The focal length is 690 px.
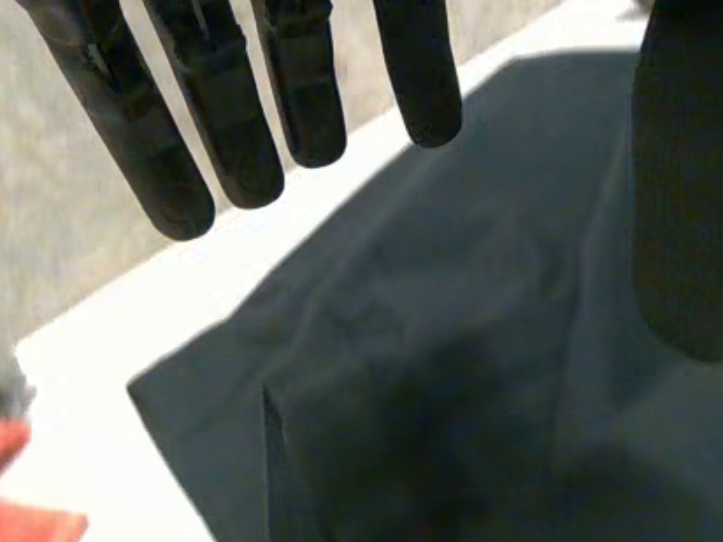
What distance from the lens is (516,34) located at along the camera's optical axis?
0.893 meters

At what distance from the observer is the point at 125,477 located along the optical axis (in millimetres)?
379

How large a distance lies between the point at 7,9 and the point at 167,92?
0.496ft

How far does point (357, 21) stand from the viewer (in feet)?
2.613

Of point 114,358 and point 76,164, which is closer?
point 114,358

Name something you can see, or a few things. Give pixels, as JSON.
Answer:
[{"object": "dark cloth", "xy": [544, 486]}]

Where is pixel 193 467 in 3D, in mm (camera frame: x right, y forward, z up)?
(-83, 342, -97)

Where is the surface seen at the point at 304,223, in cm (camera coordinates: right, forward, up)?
(-4.9, 60.6, 4.1)

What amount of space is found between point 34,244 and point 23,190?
5.3 centimetres

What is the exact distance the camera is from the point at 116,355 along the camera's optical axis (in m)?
0.541

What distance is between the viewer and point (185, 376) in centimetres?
42.6

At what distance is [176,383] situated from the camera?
427 mm

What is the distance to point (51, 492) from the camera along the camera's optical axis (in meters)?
0.401

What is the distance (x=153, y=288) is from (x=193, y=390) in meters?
0.267

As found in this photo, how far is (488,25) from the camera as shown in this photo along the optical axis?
88.0 centimetres

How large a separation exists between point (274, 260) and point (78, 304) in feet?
0.887

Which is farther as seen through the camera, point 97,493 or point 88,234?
point 88,234

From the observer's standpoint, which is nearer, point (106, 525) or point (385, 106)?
point (106, 525)
